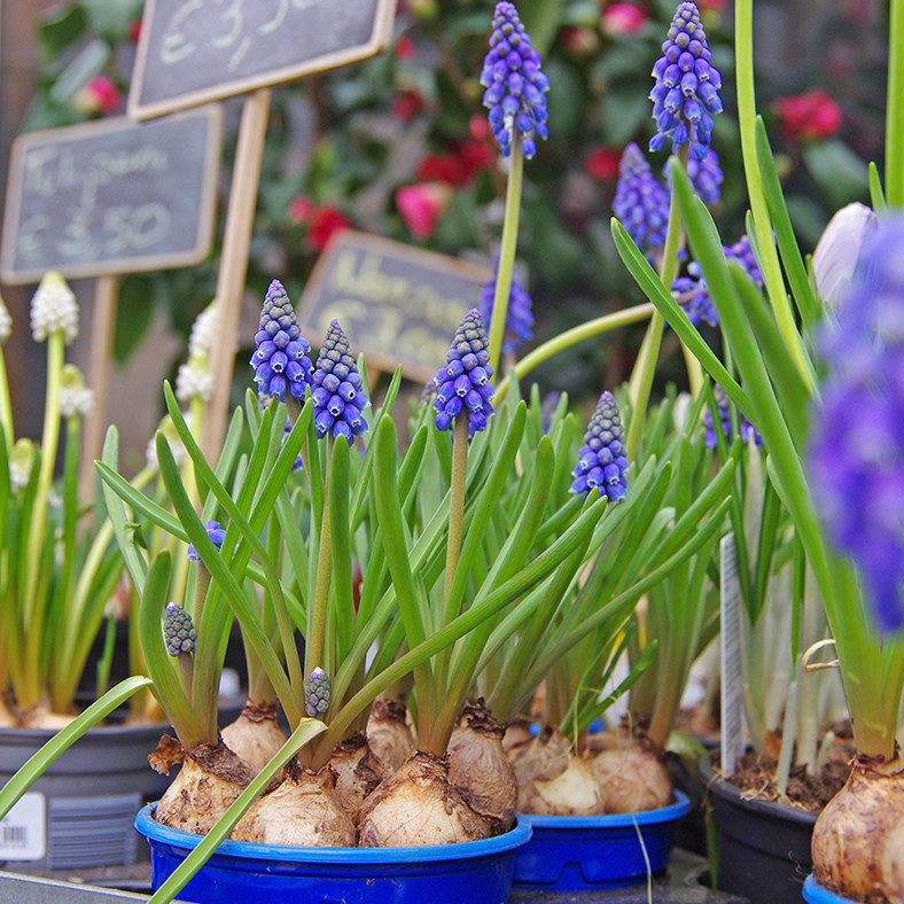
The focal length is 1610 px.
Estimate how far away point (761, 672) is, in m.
0.551
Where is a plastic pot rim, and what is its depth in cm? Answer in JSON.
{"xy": [335, 852], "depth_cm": 44.7}
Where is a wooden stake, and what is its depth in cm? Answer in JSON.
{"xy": [235, 264], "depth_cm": 74.1}
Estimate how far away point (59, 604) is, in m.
0.626
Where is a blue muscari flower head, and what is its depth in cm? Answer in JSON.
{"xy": [685, 86], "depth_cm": 50.1}
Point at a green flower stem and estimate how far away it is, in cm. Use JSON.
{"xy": [653, 328], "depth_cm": 54.5}
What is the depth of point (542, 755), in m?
0.540
